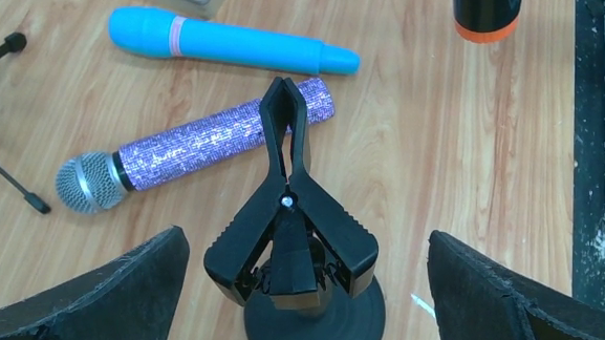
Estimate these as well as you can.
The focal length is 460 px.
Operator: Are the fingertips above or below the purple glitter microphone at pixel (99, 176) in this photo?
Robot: Below.
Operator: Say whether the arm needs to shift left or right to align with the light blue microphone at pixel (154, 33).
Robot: Left.
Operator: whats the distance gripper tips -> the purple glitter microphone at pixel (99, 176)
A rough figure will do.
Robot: 27 centimeters.
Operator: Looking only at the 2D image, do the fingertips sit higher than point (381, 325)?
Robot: Yes.
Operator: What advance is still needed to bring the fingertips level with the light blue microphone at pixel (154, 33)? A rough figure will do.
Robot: 29 centimeters.
